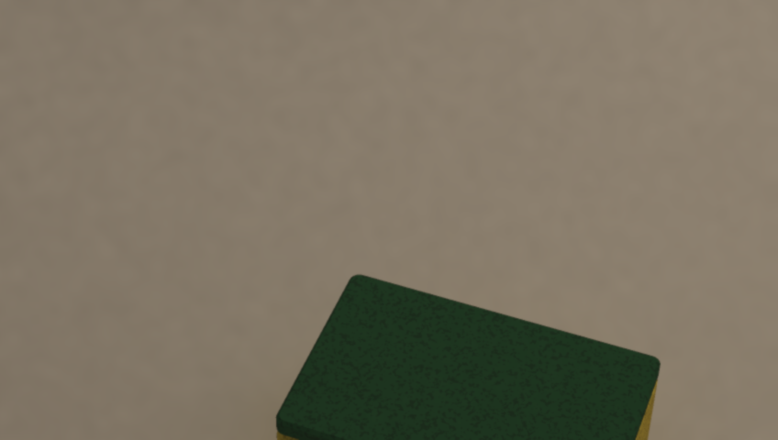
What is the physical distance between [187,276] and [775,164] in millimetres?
203

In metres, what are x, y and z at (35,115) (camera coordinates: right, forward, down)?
(-0.123, 0.664, -0.036)

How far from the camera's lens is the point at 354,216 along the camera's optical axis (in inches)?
24.83

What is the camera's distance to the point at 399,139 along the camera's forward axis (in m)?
0.658

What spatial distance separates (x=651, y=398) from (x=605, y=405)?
1.9cm

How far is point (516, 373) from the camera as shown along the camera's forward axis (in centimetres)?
53.3

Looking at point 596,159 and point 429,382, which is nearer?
point 429,382

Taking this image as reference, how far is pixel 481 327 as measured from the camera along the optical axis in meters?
0.545

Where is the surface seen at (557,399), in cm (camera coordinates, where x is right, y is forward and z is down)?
(4.6, 52.7, 4.9)

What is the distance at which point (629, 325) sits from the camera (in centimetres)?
59.8

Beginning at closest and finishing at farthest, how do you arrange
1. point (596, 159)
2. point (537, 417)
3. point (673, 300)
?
1. point (537, 417)
2. point (673, 300)
3. point (596, 159)

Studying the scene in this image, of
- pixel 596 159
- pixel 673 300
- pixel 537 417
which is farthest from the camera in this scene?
pixel 596 159

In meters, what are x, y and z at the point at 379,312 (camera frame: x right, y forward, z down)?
(-0.003, 0.549, 0.026)

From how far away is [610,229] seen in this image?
62.8cm

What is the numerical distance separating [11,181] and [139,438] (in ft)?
0.399

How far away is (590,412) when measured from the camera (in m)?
0.523

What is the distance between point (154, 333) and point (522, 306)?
0.115 meters

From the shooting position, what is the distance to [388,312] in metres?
0.549

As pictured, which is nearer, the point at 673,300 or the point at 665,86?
the point at 673,300

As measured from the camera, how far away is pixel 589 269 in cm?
61.5

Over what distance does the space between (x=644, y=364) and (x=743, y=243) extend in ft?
0.340

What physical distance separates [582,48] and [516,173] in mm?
72
